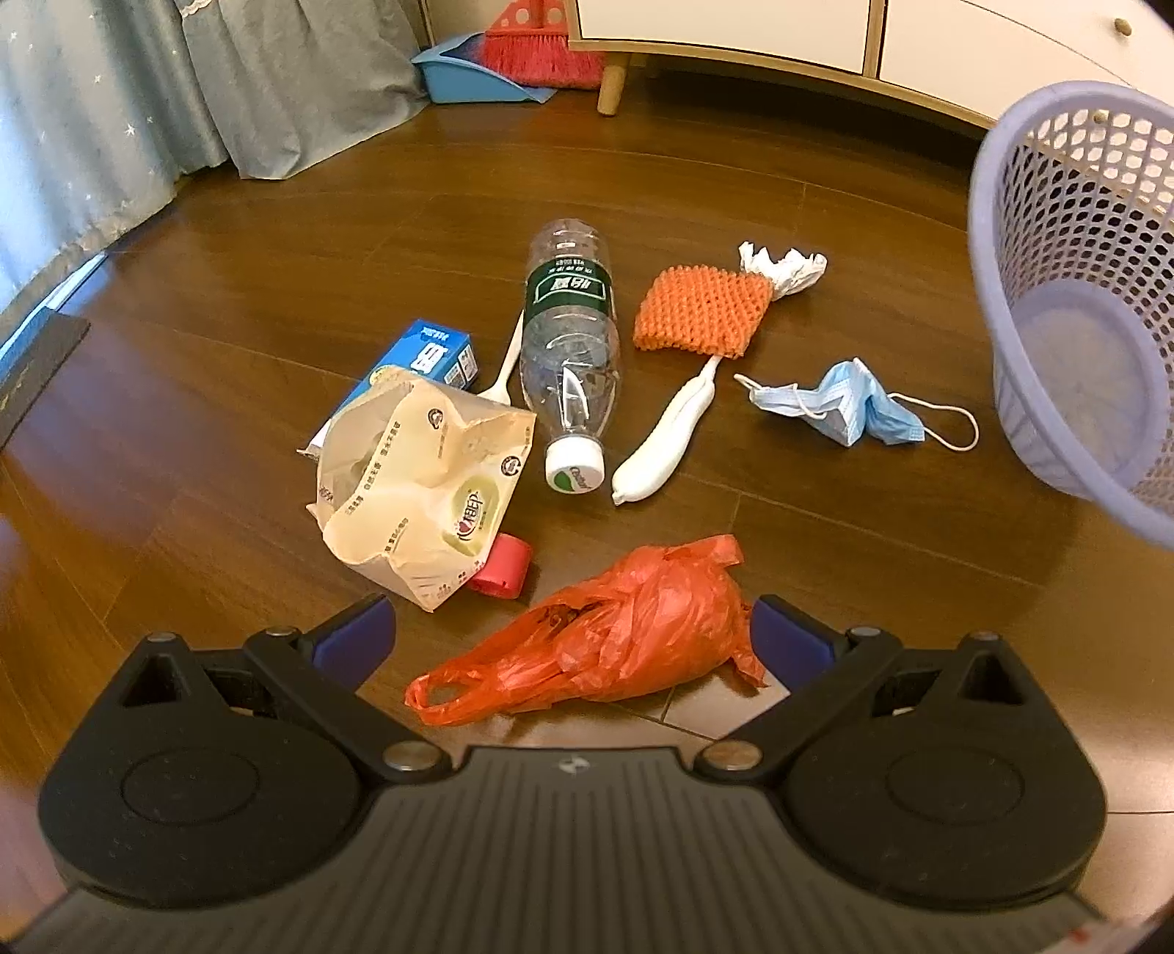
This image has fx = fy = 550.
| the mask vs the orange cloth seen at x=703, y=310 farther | orange cloth |
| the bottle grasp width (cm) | 6.3 |
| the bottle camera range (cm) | 33.0 |
